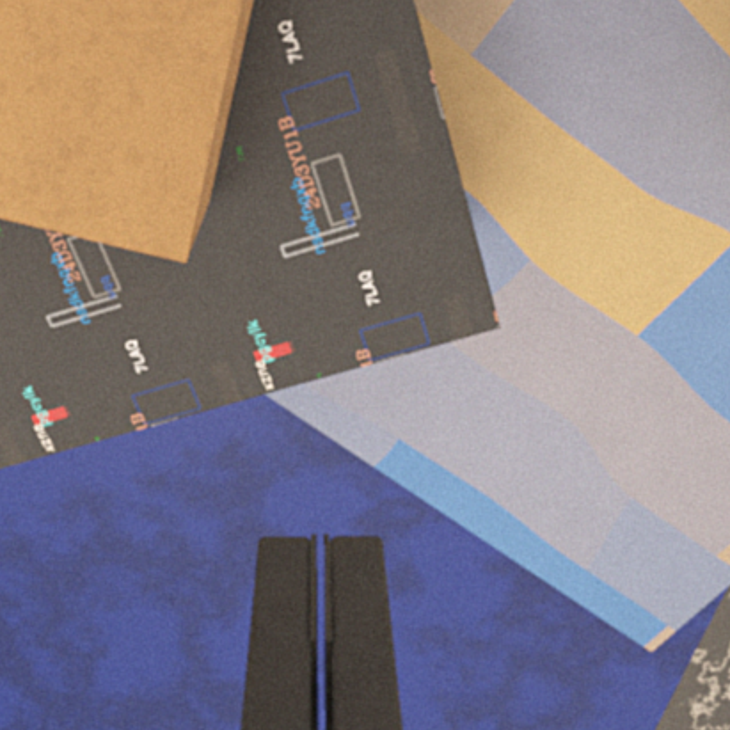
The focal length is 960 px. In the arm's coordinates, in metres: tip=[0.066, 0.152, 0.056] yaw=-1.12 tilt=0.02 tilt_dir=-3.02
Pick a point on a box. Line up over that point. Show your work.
Box: at (277, 244)
Where the gripper would land: (322, 260)
Gap right in the image: about -0.011 m
Gap up in the image: about 0.004 m
Image right, in the arm's axes = (cos(yaw), sin(yaw)) = (cos(-1.12), sin(-1.12)) = (0.436, -0.900)
Image up, in the arm's axes = (-sin(yaw), cos(yaw)) = (0.900, 0.436)
Move = gap right * image right + gap up * image up = -0.011 * (0.436, -0.900) + 0.004 * (0.900, 0.436) = (-0.001, 0.012) m
New position = tip + move = (0.066, 0.152) + (-0.001, 0.012) = (0.065, 0.164) m
Length of the move = sqrt((-0.001)^2 + 0.012^2) = 0.012 m
Already lined up (within 0.02 m)? 0.012 < 0.02, so yes
